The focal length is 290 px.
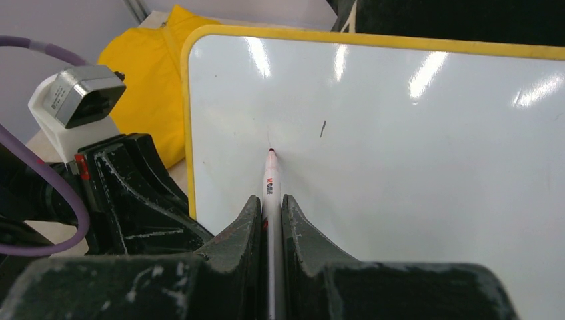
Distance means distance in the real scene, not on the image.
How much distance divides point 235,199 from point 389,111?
12.8 centimetres

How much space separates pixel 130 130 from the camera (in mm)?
439

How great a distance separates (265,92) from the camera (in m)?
0.183

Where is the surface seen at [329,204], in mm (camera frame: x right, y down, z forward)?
(32, 29, 200)

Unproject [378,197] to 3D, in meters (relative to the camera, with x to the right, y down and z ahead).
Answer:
(0.062, 0.023, 0.186)

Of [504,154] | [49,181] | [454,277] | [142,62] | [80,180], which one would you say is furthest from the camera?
[142,62]

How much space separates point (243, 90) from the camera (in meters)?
0.188

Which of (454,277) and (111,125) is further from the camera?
(111,125)

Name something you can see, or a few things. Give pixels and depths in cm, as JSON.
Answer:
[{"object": "thin white marker", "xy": [270, 183], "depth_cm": 15.4}, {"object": "board", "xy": [426, 166], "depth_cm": 17.0}]

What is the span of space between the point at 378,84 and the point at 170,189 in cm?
18.9

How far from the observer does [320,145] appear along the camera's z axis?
185 mm

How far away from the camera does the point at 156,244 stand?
0.789 ft

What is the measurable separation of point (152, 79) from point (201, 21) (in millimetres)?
146

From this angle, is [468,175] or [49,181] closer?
[468,175]

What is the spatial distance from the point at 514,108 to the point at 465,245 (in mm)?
88

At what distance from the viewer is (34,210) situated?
0.239 m

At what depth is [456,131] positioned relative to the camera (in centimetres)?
15.8

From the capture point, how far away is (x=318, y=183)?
0.196 metres
